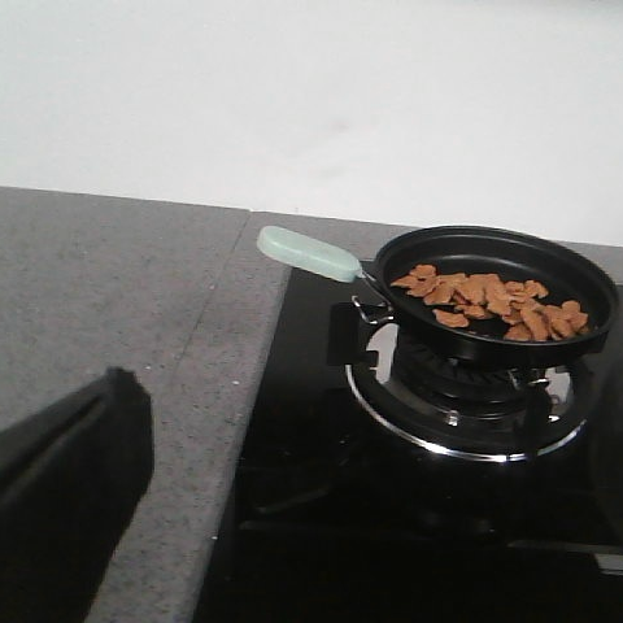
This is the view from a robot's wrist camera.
Q1. If the gripper moved sideways into the pale-green handle, which side of the gripper, right or left, would lead into the contact, as the camera sees it?
A1. left

Q2. Scanning the gripper right-to-left across the camera view, does it line up with the pale-green handle before or after crossing where it is now?
A2. after

